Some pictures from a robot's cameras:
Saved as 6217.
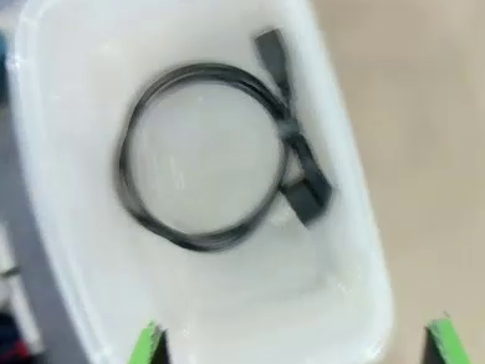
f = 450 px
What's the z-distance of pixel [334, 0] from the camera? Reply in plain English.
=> Roughly 14.6 inches from the viewpoint.
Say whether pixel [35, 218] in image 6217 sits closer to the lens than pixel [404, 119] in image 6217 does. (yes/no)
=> No
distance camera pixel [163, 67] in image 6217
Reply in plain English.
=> I'd say 15.2 inches.
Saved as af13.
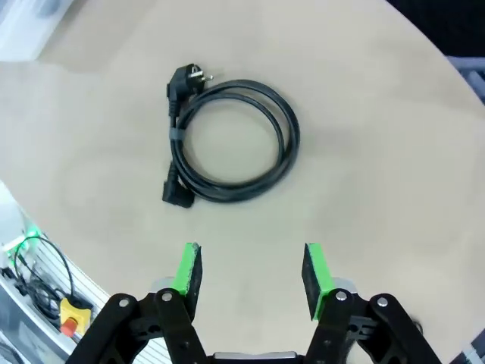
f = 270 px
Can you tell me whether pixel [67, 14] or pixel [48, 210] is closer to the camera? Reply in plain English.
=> Pretty sure it's pixel [67, 14].
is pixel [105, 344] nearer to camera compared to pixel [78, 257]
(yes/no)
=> Yes
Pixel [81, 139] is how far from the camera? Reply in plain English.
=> Around 13.6 inches.
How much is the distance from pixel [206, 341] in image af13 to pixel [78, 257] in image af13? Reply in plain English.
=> They're about 10.0 inches apart.
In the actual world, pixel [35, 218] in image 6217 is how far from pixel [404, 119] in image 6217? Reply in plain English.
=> They're about 53.2 inches apart.
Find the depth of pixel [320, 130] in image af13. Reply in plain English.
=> Around 12.2 inches.
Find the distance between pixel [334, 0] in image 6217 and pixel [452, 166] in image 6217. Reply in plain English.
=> It comes to 7.0 inches.
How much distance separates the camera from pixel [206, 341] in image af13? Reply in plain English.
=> Estimated at 15.5 inches.
